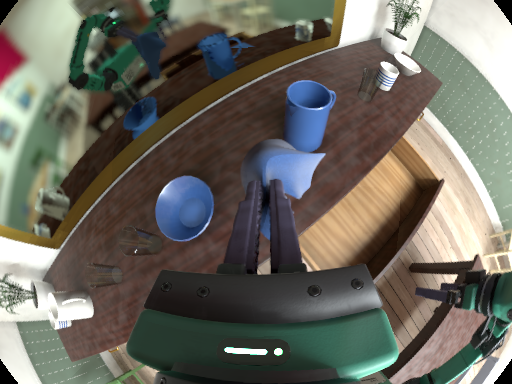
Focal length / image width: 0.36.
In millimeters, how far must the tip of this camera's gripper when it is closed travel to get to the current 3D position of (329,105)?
283

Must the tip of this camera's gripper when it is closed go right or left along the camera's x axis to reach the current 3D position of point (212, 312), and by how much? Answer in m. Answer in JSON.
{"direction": "left", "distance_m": 0.022}

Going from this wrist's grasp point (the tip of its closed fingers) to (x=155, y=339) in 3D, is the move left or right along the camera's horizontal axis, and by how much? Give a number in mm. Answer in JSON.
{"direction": "left", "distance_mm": 39}

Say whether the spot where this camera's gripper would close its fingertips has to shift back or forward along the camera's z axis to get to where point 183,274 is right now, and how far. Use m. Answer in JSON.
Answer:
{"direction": "back", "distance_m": 0.106}

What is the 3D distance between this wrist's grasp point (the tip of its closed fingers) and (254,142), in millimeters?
366

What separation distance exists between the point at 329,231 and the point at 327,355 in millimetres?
606

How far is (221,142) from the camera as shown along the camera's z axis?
52.1cm

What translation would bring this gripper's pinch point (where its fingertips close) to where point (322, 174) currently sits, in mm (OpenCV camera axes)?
(164, -42, 287)

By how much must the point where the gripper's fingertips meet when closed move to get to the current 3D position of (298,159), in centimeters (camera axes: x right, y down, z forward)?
(3.3, -2.9, 0.9)

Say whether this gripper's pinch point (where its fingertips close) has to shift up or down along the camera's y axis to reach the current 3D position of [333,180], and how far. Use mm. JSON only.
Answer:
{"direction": "up", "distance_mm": 26}

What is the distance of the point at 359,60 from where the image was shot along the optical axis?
60.6 centimetres

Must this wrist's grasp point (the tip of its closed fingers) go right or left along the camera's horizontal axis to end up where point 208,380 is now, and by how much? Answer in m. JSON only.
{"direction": "left", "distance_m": 0.018}

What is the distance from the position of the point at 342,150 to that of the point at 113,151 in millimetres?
633

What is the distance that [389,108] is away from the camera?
1.652ft

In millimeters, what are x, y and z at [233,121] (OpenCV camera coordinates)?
(-70, -220, 542)

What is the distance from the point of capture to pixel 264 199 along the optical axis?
6.02 inches

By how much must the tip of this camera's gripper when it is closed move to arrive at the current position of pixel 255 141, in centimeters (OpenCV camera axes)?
(-1.0, -13.9, 34.0)

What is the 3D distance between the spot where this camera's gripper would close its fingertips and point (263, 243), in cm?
27.9

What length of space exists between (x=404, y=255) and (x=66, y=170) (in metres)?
2.097

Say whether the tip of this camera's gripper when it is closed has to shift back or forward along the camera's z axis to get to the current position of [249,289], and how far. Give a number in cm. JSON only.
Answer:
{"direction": "back", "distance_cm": 11.3}
